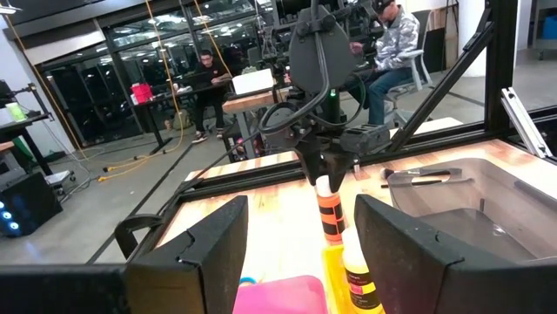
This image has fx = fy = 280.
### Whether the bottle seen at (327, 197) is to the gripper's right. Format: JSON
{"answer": true}

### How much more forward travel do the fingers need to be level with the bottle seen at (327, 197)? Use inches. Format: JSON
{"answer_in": 10.6}

